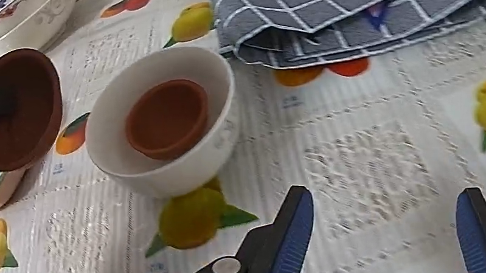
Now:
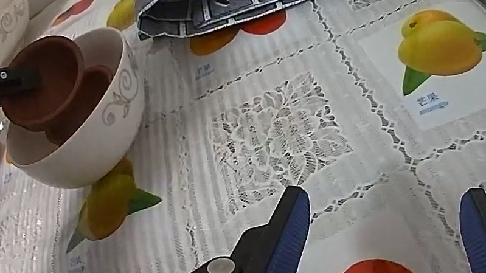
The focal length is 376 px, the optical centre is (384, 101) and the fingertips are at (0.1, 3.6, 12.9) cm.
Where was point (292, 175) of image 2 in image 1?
[389, 209]
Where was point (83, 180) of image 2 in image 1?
[173, 192]
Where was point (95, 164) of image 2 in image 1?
[192, 180]
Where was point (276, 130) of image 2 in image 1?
[371, 169]
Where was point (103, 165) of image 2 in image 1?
[198, 181]
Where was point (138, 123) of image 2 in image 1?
[232, 144]
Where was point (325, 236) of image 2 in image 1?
[418, 260]
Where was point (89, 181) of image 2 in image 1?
[177, 193]
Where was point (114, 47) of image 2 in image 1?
[219, 73]
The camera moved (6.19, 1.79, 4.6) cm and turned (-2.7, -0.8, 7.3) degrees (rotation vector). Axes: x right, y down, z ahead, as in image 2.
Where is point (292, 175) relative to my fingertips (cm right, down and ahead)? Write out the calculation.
Match in image 1: (389, 209)
Lens distortion: small
With the camera's turn undone = (389, 209) rotated by (2.7, 0.8, -7.3) degrees = (407, 188)
Shift in x = 407 − 292 = 115 px
Pixels from centre = 407 − 384 = 23 px
Depth = (focal length × move right − pixels from centre × move ahead) / shift = (376 × 6.19 − 23 × 4.6) / 115 = (2327.44 − 105.8) / 115 = 2221.64 / 115 = 19.3 cm
Right of the camera ≈ -4.9 cm
Down from the camera ≈ 3.9 cm
Offset = (right, down, depth) − fingertips = (-4.9, 3.9, 19.3) − (0.1, 3.6, 12.9) = (-5.0, 0.3, 6.4) cm
Is that point where the fingertips would close? no
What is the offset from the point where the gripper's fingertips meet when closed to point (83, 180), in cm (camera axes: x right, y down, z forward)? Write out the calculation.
Match in image 1: (173, 192)
Lens distortion: too large to triangulate
Depth ≈ 17.2 cm
Right of the camera ≈ -18.5 cm
Down from the camera ≈ 4.9 cm
Offset = (right, down, depth) − fingertips = (-18.5, 4.9, 17.2) − (0.1, 3.6, 12.9) = (-18.6, 1.3, 4.3) cm
Is that point where the fingertips would close? no
